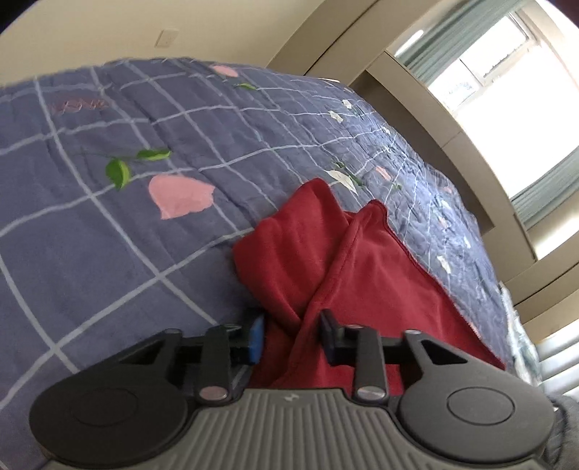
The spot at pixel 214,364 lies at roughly 7.4 centimeters from the camera.
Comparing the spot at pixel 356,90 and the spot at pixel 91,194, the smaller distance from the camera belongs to the spot at pixel 91,194.
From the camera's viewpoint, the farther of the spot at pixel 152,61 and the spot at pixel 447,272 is the spot at pixel 447,272.
